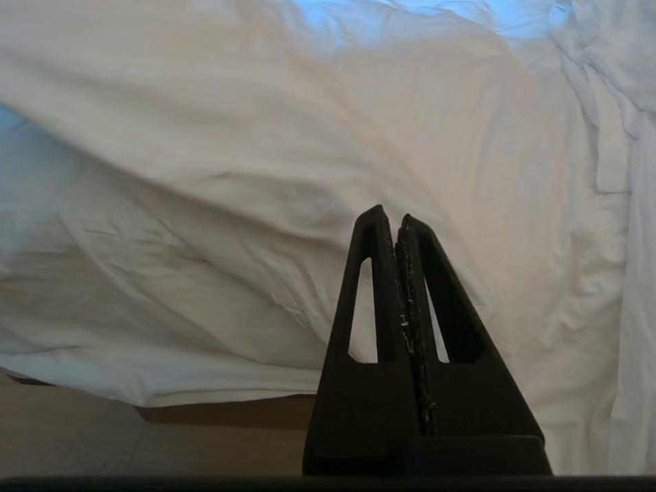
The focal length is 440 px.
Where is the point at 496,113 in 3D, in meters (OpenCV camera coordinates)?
(0.176, -0.139, 0.447)

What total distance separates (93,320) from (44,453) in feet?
1.47

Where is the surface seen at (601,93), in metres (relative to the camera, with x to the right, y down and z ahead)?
(0.289, -0.161, 0.441)

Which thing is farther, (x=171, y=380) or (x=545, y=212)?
(x=171, y=380)

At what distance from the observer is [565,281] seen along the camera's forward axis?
0.37 metres

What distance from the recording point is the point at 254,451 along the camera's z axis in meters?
0.79

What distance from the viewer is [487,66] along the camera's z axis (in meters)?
0.52

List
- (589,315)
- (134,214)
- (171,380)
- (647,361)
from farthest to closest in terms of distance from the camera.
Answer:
(171,380)
(134,214)
(589,315)
(647,361)

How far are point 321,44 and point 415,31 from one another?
131 millimetres

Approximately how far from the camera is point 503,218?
1.260 ft

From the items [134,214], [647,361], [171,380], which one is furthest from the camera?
[171,380]

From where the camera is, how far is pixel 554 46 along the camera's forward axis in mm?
563

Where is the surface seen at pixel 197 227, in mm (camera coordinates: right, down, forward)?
(-119, -17, 419)

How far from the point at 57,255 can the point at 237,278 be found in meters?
0.20

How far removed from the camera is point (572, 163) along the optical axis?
0.39 metres

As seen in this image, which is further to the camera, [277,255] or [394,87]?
[394,87]

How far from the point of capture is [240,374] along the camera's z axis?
1.737ft

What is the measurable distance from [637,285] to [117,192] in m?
0.48

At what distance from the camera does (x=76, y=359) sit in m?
0.58

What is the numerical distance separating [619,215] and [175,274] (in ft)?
1.39

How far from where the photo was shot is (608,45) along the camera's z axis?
0.51m

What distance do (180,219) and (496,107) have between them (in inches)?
13.31

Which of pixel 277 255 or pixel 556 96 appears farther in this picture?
pixel 556 96
